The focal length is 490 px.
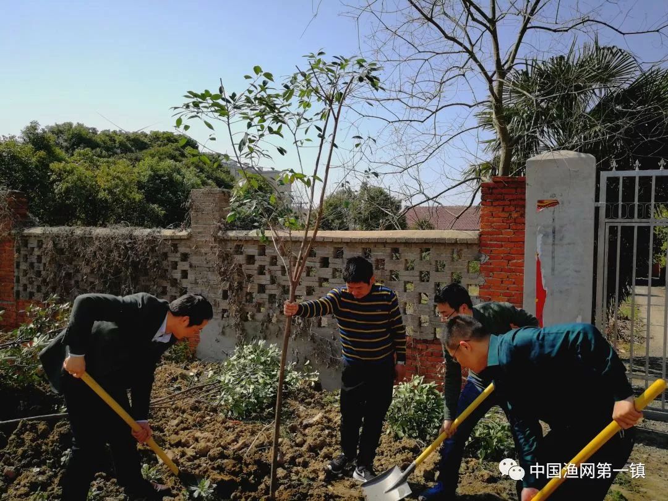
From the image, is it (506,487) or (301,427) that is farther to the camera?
(301,427)

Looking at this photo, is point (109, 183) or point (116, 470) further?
point (109, 183)

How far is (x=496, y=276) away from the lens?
16.6ft

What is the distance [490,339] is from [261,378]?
3.27 m

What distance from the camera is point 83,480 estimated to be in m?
3.01

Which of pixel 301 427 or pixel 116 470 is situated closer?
pixel 116 470

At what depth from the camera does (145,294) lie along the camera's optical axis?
3.24 metres

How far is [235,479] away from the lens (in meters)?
3.62

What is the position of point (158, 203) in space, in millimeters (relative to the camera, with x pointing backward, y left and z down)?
(-16938, 6088, -1616)

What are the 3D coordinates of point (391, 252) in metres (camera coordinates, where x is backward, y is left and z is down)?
(-5.63, -0.67, 0.02)

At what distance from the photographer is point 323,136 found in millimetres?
3512

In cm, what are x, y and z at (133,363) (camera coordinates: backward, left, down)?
(-321, 131, 75)

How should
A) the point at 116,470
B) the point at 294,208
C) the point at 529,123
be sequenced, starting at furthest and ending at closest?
1. the point at 529,123
2. the point at 294,208
3. the point at 116,470

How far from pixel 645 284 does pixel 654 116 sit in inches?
447

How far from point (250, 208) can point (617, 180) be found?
5753mm

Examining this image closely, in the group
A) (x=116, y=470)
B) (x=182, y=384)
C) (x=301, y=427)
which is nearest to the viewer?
(x=116, y=470)

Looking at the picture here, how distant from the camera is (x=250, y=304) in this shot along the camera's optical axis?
6.66 m

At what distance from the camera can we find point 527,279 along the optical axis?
16.0 feet

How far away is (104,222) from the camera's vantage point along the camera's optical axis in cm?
1191

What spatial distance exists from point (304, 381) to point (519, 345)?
3.86 metres

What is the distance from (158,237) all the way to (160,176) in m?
11.0

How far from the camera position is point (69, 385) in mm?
3023

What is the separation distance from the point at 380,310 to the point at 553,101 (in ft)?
16.0
